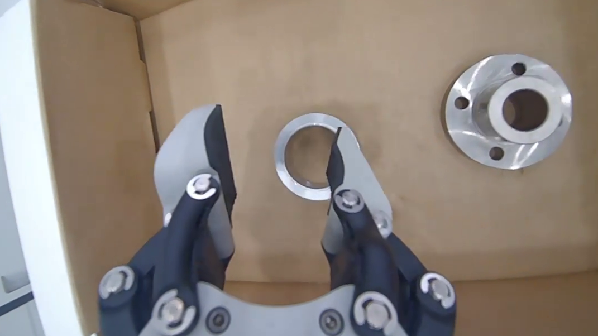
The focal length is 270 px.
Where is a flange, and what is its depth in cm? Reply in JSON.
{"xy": [540, 148], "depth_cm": 12.2}
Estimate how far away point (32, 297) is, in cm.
49.1
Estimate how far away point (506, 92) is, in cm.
11.3
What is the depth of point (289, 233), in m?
0.170
